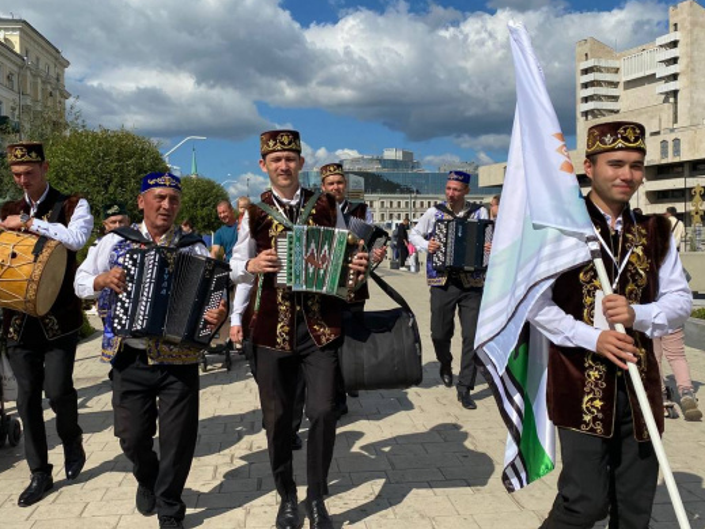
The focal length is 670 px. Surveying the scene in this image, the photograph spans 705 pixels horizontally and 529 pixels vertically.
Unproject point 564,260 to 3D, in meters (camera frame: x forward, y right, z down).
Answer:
(3.01, 0.94, -0.02)

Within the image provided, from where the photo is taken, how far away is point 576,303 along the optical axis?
3.11 m

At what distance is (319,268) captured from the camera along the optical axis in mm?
3953

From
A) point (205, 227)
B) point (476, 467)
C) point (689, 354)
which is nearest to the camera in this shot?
point (476, 467)

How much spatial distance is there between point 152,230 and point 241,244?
1.87 feet

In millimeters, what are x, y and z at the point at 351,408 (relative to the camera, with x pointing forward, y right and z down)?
(6965, -19, 1499)

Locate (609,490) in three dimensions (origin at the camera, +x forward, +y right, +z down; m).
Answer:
(3.12, 1.17, 1.03)

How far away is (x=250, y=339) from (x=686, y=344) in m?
8.64

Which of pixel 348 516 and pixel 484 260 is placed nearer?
pixel 348 516

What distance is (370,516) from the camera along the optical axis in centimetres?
432

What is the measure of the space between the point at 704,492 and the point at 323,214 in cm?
319

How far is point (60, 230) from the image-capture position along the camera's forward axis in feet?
14.7

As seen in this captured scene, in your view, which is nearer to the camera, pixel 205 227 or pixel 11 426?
pixel 11 426

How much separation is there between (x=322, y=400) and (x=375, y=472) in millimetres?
1386

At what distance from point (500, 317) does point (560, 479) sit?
0.79m

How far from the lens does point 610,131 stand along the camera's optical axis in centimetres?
308

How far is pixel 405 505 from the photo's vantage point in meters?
4.49

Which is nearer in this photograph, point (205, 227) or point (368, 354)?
point (368, 354)

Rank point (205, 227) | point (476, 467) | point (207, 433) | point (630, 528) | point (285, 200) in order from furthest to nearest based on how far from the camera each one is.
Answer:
point (205, 227), point (207, 433), point (476, 467), point (285, 200), point (630, 528)

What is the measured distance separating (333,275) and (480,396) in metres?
4.06

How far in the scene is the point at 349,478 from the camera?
5.01 m

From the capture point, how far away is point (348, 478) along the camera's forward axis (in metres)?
5.01

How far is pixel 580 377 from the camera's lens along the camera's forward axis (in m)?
3.07
